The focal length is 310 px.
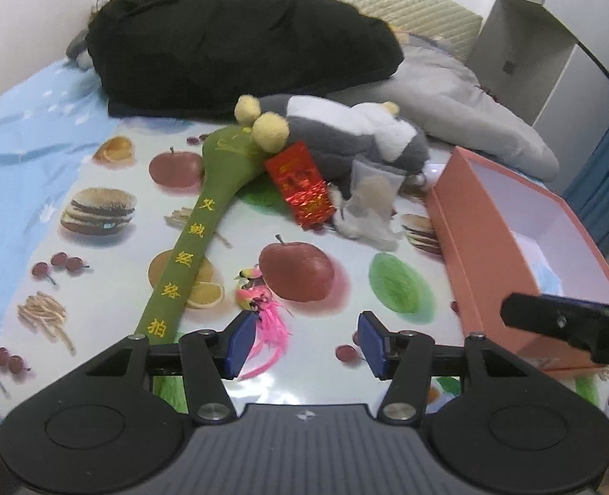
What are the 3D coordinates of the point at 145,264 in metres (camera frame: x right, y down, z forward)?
(-0.160, 0.017, 0.289)

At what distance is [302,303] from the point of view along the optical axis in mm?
315

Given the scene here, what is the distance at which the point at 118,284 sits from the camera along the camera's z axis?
0.264 meters

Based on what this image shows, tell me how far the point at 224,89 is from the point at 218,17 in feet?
0.534

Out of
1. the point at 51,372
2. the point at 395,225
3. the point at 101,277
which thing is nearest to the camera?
the point at 51,372

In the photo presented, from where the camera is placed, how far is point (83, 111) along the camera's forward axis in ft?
1.463

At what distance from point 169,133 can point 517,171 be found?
99.4cm

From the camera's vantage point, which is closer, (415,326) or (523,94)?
(415,326)

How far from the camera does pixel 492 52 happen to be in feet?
5.053

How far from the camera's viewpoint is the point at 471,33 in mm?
1454

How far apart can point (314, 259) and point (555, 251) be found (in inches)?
20.37

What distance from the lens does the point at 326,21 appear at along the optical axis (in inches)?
19.47

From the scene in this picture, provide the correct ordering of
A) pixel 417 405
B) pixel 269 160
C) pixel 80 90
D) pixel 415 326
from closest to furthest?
pixel 417 405
pixel 415 326
pixel 269 160
pixel 80 90

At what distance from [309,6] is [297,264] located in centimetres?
53.5

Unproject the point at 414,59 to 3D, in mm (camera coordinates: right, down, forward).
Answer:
(459, -786, 1096)

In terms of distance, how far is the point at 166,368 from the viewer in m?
0.089

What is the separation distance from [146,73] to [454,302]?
1.989ft

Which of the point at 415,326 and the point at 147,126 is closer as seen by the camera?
the point at 415,326

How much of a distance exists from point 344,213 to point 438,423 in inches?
14.17

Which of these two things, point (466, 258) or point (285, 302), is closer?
point (285, 302)

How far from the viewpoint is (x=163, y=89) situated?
1.501ft

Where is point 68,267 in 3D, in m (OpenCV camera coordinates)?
(-0.239, 0.021, 0.253)

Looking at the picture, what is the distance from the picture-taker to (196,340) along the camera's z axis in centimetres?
9.6
